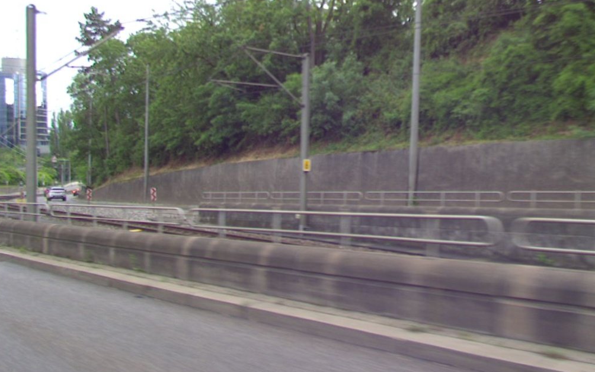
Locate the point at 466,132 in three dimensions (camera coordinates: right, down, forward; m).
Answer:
(8.12, -2.52, 27.64)

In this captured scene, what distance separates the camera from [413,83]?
2723 cm

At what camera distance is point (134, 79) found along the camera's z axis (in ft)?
192

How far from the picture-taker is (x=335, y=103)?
33.4m

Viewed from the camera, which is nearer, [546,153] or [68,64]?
[68,64]

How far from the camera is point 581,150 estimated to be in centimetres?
2123

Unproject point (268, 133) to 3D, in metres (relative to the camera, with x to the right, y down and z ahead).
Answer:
(-1.84, -3.35, 39.57)

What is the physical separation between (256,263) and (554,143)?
716 inches

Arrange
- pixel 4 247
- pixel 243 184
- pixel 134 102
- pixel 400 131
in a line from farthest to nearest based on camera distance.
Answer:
pixel 134 102 > pixel 243 184 > pixel 400 131 > pixel 4 247

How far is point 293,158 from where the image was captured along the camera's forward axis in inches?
1387

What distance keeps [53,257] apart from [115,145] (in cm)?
5994

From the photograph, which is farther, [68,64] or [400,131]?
[400,131]

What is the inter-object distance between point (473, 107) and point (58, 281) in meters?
21.8

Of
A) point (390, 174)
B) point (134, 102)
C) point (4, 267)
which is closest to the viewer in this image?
point (4, 267)

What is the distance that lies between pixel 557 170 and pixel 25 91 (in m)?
18.0

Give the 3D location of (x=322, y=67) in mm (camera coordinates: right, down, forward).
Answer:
(1829, -8085, 41526)

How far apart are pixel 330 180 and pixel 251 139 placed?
11.7 meters

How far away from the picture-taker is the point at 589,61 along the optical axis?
23173 millimetres

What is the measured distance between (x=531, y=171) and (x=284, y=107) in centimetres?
1886

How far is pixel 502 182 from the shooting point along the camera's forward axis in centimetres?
2374

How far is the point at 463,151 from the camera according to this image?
25.4m

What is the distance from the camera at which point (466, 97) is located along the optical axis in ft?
94.1

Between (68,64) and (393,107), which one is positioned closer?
(68,64)
